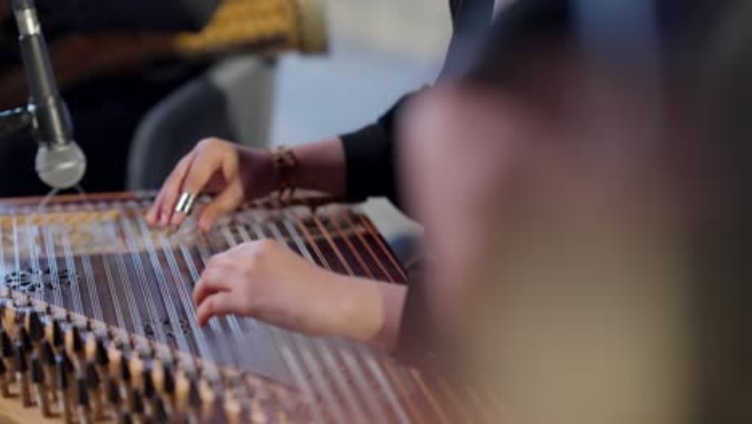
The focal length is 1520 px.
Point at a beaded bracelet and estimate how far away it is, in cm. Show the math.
Pixel: (285, 171)
Endpoints: (283, 146), (290, 196)
Apparent size = √((290 − 283)² + (196 − 146)²) = 50 px
Actual size ≈ 6.0 cm
Distance = focal length × actual size / apparent size = 1520 × 6.0 / 50 = 182.4 cm
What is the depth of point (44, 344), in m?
1.507
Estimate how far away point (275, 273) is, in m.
1.473
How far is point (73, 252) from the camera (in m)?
1.720
